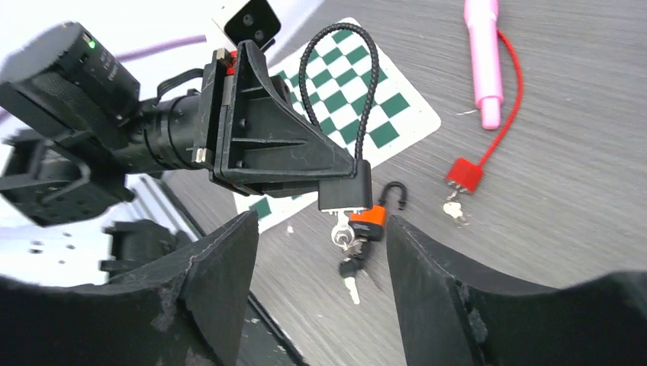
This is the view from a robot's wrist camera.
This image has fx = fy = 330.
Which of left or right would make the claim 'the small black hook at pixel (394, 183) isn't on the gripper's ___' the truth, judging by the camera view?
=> Left.
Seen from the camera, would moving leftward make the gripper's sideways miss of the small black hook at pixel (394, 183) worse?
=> Yes.
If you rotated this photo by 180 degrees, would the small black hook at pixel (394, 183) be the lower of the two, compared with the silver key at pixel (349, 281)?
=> Yes.
